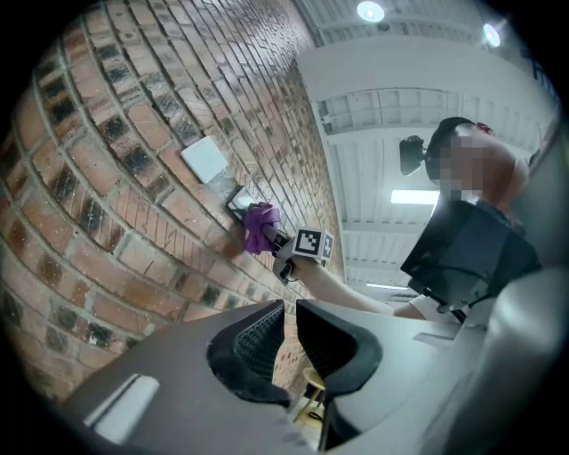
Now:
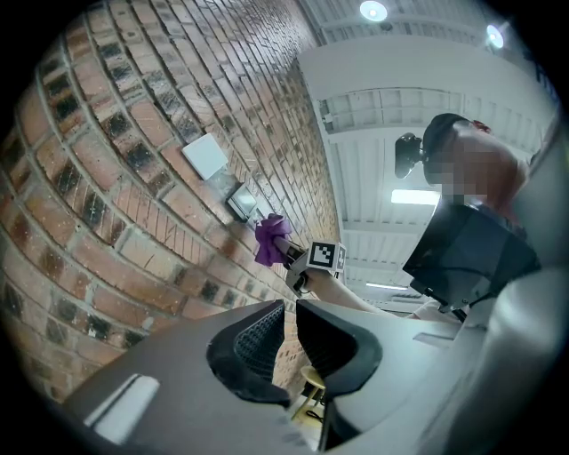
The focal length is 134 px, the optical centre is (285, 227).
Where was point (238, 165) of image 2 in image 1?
[238, 168]
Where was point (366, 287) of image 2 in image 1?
[366, 287]
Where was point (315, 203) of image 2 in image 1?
[315, 205]
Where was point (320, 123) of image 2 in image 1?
[319, 125]
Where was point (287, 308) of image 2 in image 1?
[288, 311]
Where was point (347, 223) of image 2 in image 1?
[346, 224]
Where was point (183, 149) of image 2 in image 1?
[182, 152]
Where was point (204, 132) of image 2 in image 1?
[203, 135]
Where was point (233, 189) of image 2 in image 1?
[233, 193]
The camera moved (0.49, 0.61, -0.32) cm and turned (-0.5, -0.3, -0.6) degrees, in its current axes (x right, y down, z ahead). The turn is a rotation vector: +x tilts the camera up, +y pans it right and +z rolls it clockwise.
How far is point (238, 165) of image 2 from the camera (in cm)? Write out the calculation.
Match in image 1: (238, 168)
Lens distortion: small
Corrected for the turn = (238, 168) rotated by (0.5, 0.3, 0.6) degrees = (239, 166)
Disparity in x = 239 - 238 = 1 px, too small to triangulate
Estimated depth ≈ 36.4 cm
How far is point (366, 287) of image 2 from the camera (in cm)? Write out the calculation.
Match in image 1: (366, 287)
Lens distortion: too large to triangulate
Estimated depth ≈ 331.9 cm
